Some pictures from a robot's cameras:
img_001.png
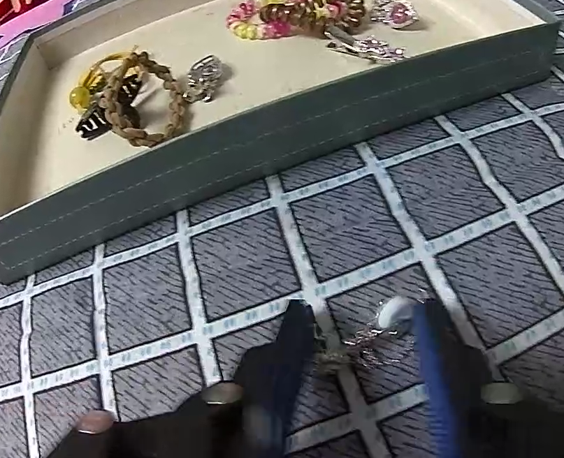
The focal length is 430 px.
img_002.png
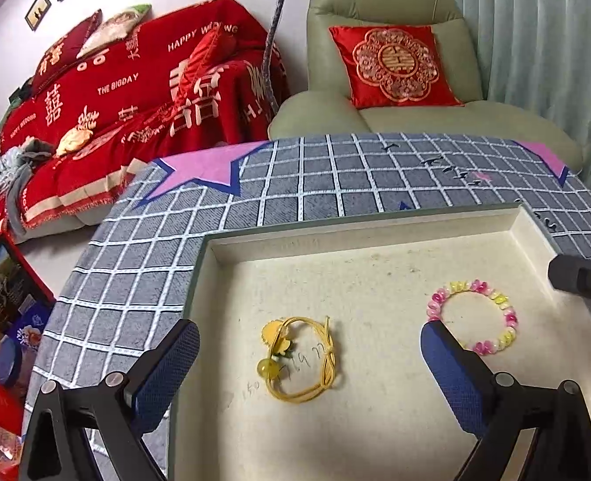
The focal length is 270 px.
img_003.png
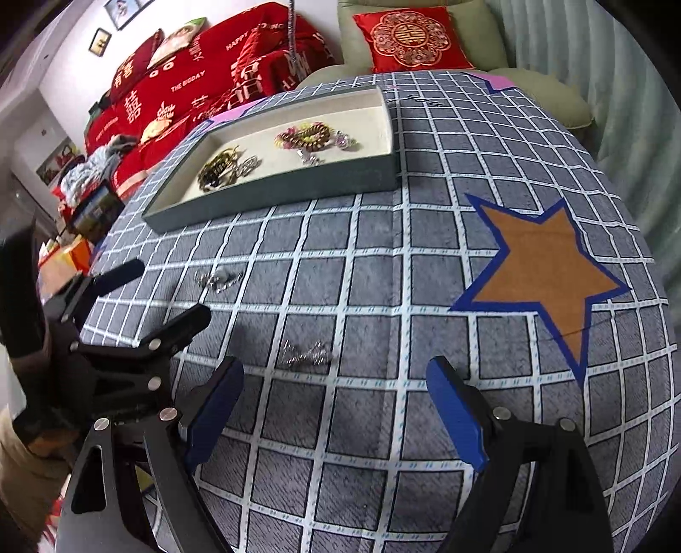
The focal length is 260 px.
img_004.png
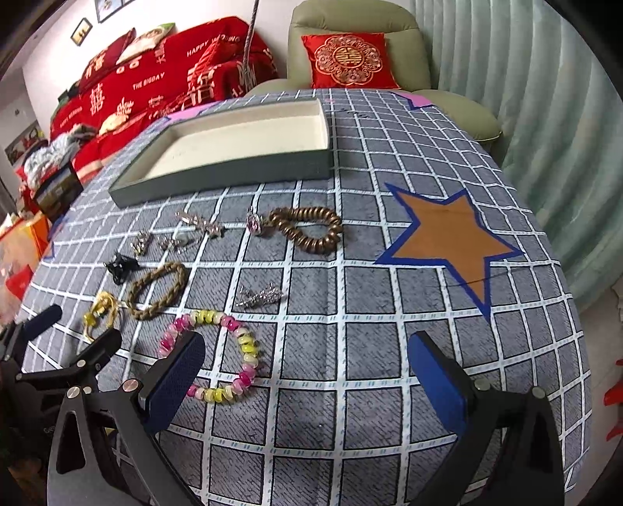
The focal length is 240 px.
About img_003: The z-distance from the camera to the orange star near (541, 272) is 5.2 inches.
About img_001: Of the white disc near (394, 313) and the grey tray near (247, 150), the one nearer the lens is the white disc.
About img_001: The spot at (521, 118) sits 6.5 inches from the camera.
